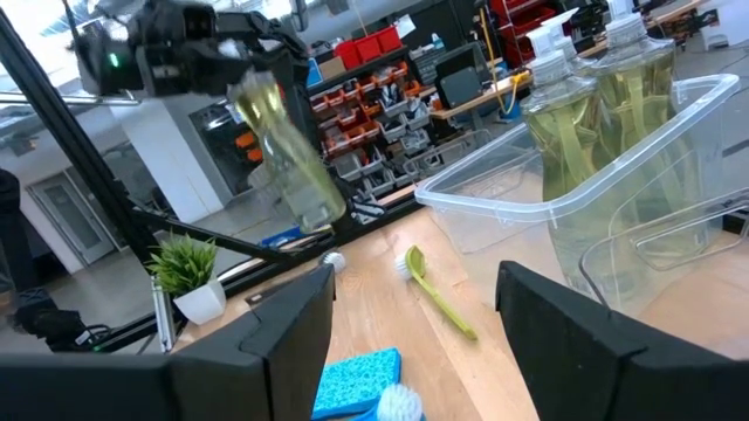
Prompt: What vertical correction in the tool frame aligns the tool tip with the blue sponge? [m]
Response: 0.232 down

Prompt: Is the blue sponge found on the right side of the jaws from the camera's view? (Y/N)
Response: N

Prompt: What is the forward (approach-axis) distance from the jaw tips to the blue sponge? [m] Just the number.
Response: 0.194

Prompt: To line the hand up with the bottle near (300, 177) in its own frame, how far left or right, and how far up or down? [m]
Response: 0.099 left and 0.060 down

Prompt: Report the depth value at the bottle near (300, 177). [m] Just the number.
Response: 0.435

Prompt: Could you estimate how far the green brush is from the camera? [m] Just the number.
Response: 0.515

